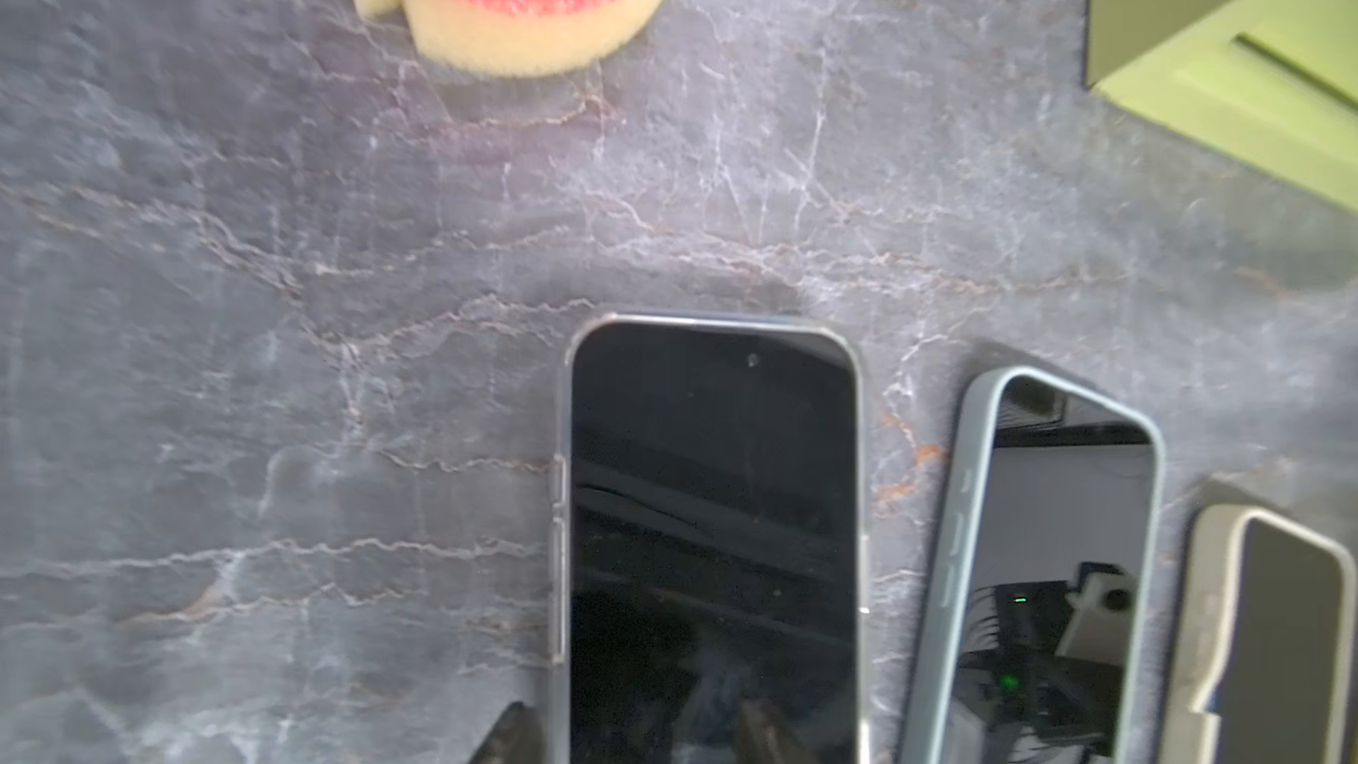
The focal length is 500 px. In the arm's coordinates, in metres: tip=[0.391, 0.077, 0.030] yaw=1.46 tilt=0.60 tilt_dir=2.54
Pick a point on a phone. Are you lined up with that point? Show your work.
Phone: at (709, 493)
Going straight down, the gripper lands at: (616, 686)
Gap right in the picture ~ 0.022 m
Gap up in the picture ~ 0.039 m
Picture right, in the arm's axes = (cos(yaw), sin(yaw)) = (cos(1.46), sin(1.46)) = (0.111, 0.994)
Picture up, in the arm's axes = (-sin(yaw), cos(yaw)) = (-0.994, 0.111)
Move = gap right * picture right + gap up * picture up = 0.022 * (0.111, 0.994) + 0.039 * (-0.994, 0.111) = (-0.036, 0.026) m
New position = tip + move = (0.391, 0.077) + (-0.036, 0.026) = (0.355, 0.103) m
Distance to move = sqrt((-0.036)**2 + 0.026**2) = 0.044 m
Lined up (within 0.02 m)? 0.044 >= 0.02, so no
